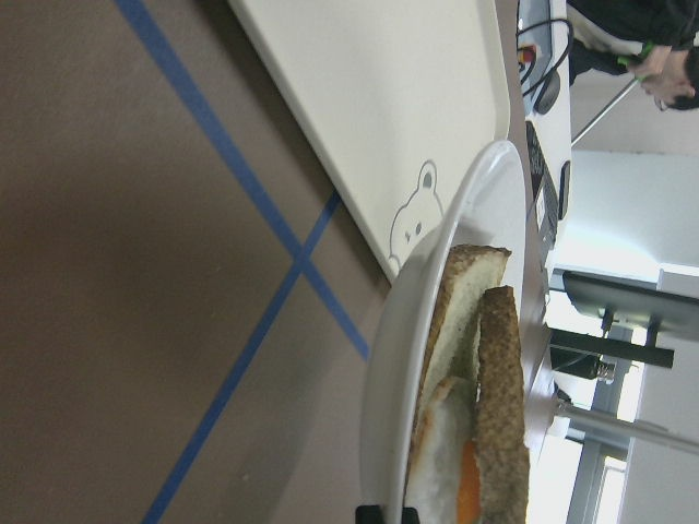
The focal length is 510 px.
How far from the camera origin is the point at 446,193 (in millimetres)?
446

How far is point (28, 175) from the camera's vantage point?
0.16 metres

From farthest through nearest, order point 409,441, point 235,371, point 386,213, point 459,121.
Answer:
1. point 459,121
2. point 386,213
3. point 235,371
4. point 409,441

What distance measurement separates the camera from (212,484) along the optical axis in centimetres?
26.0

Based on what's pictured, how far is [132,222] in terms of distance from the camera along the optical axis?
197mm

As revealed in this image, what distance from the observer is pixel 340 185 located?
0.971 ft

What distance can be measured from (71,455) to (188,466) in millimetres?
64

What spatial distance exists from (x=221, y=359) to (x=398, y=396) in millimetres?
125

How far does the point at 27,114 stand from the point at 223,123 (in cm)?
8.3

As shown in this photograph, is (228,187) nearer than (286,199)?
Yes

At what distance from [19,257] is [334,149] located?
175mm

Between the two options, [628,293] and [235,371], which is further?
[628,293]

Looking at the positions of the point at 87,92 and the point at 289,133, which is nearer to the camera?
the point at 87,92

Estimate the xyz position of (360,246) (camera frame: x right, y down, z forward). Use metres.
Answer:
(0.008, -0.012, 0.344)

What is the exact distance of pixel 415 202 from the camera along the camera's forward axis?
1.303 feet

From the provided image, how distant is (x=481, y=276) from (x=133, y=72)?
155mm

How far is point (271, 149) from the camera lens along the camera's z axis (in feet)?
0.84

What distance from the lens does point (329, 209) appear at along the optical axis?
0.30 m

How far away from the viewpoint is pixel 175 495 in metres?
0.24

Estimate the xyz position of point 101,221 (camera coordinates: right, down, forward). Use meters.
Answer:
(-0.091, -0.016, 0.187)

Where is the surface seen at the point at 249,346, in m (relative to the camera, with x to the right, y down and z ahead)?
(-0.052, 0.043, 0.266)

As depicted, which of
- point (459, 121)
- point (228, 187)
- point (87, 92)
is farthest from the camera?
point (459, 121)

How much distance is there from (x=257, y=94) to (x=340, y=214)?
9.7 cm
